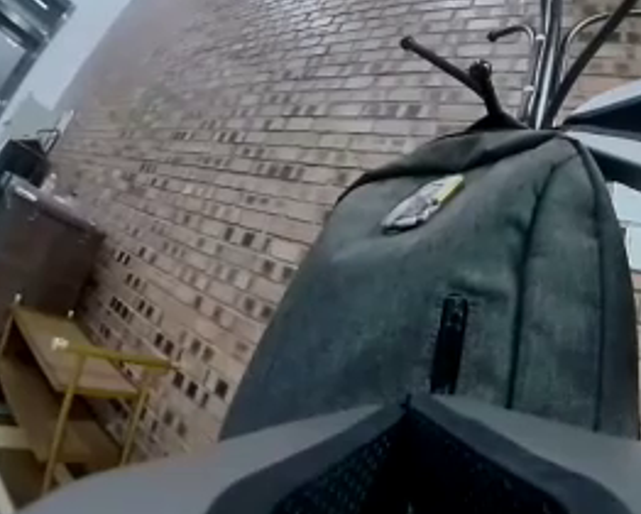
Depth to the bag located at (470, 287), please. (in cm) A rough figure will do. Depth: 18 cm.
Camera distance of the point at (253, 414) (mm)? The depth is 226 mm.
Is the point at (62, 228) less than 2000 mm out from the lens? yes
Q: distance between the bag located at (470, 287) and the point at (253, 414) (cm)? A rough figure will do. Just about 15 cm.
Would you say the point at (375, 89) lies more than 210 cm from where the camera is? no
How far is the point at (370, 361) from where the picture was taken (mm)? Its depth is about 190 mm.
